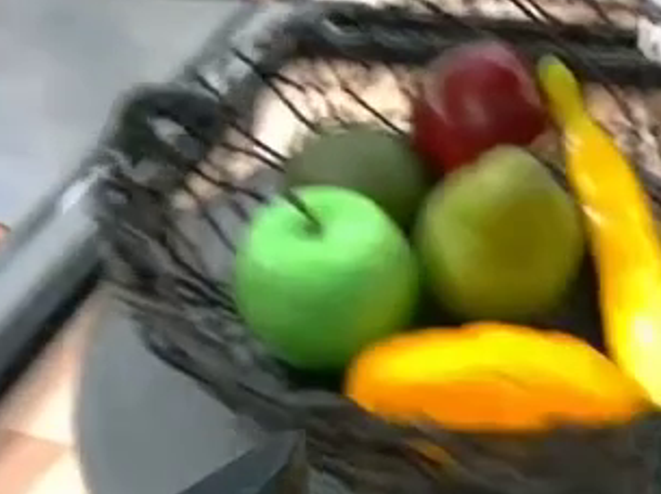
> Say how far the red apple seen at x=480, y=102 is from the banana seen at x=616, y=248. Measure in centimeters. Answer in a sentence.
A string stretched from the red apple seen at x=480, y=102 to the banana seen at x=616, y=248 would measure 10.4 cm.
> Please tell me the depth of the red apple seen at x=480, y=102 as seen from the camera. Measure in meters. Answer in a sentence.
Relative to the camera, the red apple seen at x=480, y=102 sits at a depth of 0.358 m.
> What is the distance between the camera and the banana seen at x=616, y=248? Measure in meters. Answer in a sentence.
The camera sees the banana seen at x=616, y=248 at a depth of 0.325 m.
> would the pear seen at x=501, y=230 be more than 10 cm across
no
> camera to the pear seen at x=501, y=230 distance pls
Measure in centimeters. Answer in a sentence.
The z-distance from the camera to the pear seen at x=501, y=230 is 29.9 cm.
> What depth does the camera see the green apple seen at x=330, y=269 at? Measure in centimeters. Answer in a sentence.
The distance between the lens and the green apple seen at x=330, y=269 is 27.9 cm.
